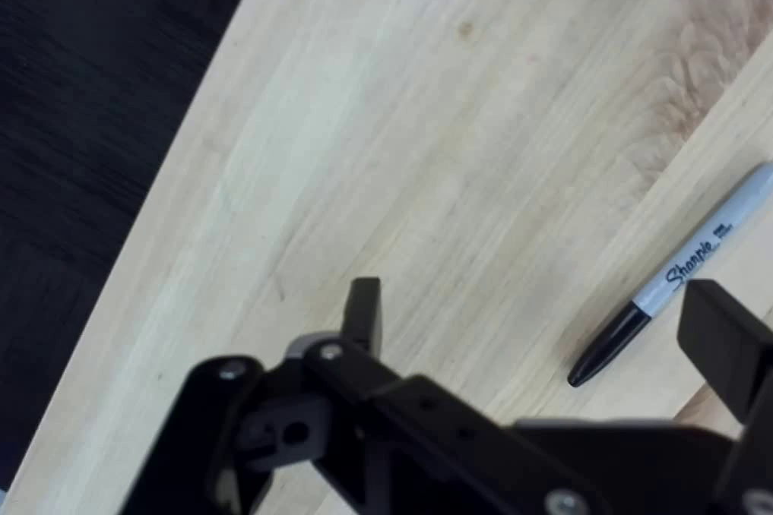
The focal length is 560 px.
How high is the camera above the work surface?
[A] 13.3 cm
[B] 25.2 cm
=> B
